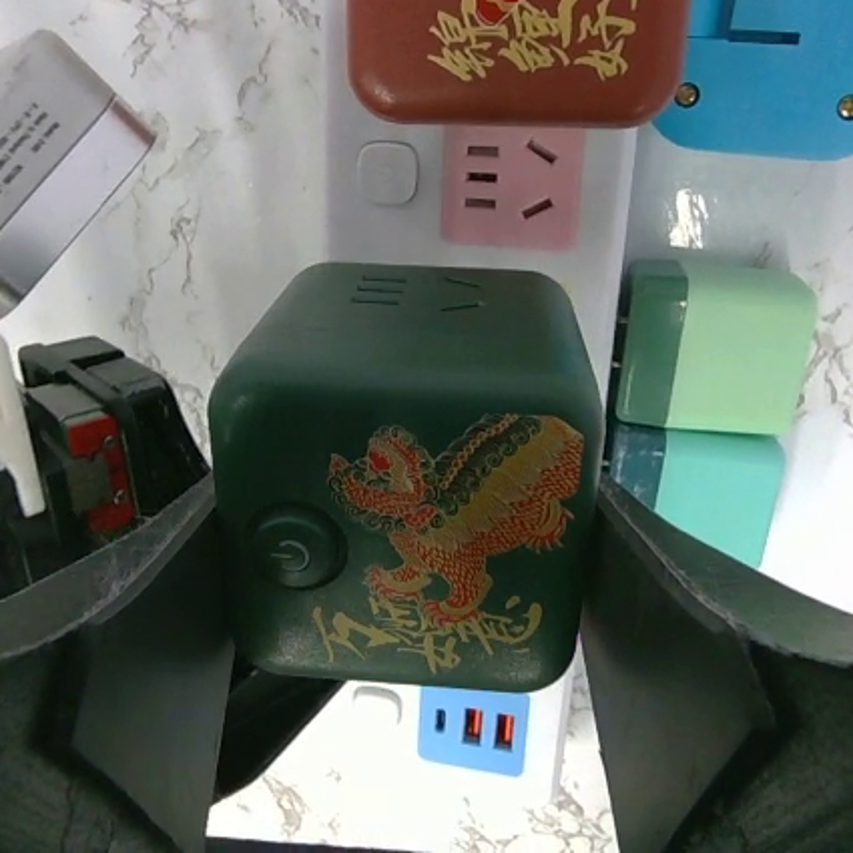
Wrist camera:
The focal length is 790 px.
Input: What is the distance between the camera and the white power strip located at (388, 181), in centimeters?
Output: 19.8 cm
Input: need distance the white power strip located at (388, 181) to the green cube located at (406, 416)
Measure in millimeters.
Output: 105 mm
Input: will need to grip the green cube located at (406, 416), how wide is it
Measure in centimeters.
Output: 5.5 cm
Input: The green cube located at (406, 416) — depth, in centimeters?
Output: 10.8 cm
